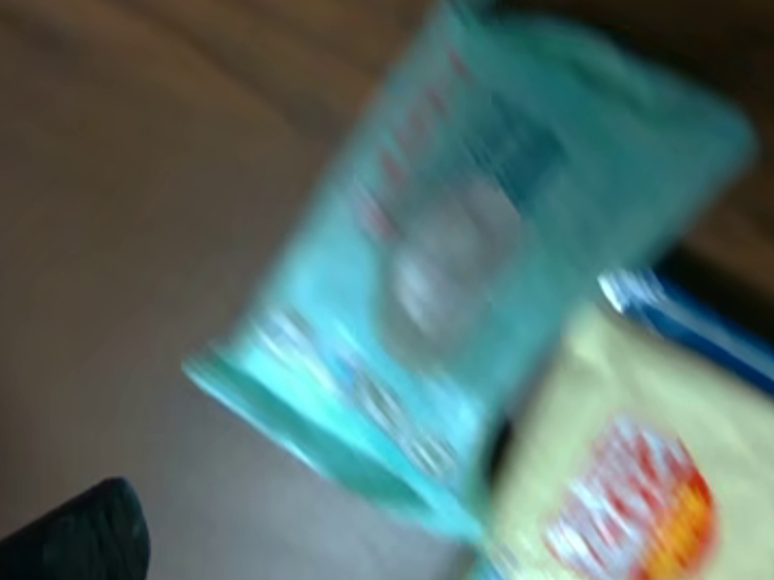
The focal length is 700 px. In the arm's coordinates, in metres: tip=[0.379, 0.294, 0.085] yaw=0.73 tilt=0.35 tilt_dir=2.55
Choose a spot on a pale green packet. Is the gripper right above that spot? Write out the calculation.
Pale green packet: pixel (537, 158)
Where the gripper would land: (511, 403)
Gap right in the picture ≈ 0.005 m
Gap up in the picture ≈ 0.054 m
Picture right, in the arm's axes = (cos(yaw), sin(yaw)) = (cos(0.73), sin(0.73)) = (0.745, 0.667)
Picture up, in the arm's axes = (-sin(yaw), cos(yaw)) = (-0.667, 0.745)
Move = gap right · picture right + gap up · picture up = 0.005 · (0.745, 0.667) + 0.054 · (-0.667, 0.745) = (-0.032, 0.044) m
Goal = tip + move = (0.379, 0.294) + (-0.032, 0.044) = (0.347, 0.338) m
Length of the move = √((-0.032)² + 0.044²) = 0.054 m
Lined up (within 0.02 m)? 0.054 ≥ 0.02, so no
